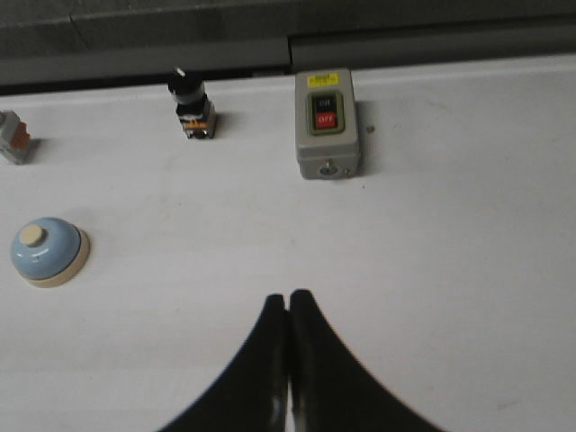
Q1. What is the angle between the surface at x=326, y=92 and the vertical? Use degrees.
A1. 89°.

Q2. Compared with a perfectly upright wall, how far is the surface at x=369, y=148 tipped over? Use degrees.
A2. 90°.

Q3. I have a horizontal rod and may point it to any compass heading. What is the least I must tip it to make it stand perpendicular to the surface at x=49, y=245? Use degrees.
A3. 59°.

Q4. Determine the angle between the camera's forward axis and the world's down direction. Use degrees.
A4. 33°.

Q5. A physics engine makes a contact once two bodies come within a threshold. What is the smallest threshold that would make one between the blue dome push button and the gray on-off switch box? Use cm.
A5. 21 cm.

